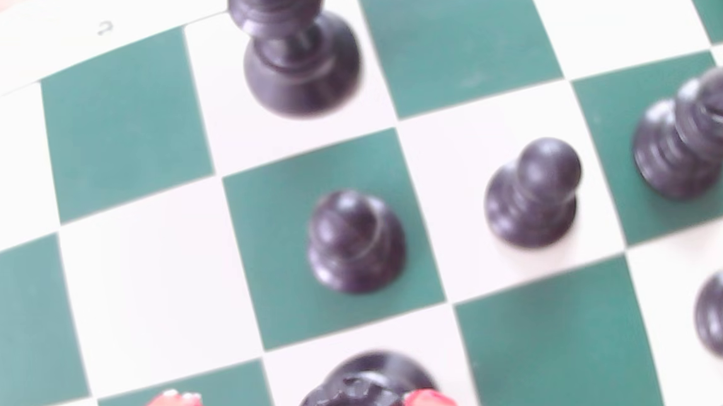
So how far is point (15, 87) from point (318, 106)? I need it in cm. A rough figure will do. Return JSON.
Answer:
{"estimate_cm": 7}
How far away from the viewer does point (613, 269) sit? I need it in cm. A rough figure will do. Return JSON.
Answer:
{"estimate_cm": 15}
Let me know the depth of point (549, 274). I need it in cm. A rough figure will do. Return JSON.
Answer:
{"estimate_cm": 15}
Measure the straight-line distance from point (645, 49) to point (549, 274). I need it in cm. A rough figure will do. Return JSON.
Answer:
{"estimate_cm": 6}
Looking at this photo, what's the depth of point (538, 343)? I need it in cm. A rough figure will do. Return JSON.
Answer:
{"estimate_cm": 15}
How far away from the viewer does point (318, 106) sit? I need it in cm. A rough figure will do. Return JSON.
Answer:
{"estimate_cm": 16}
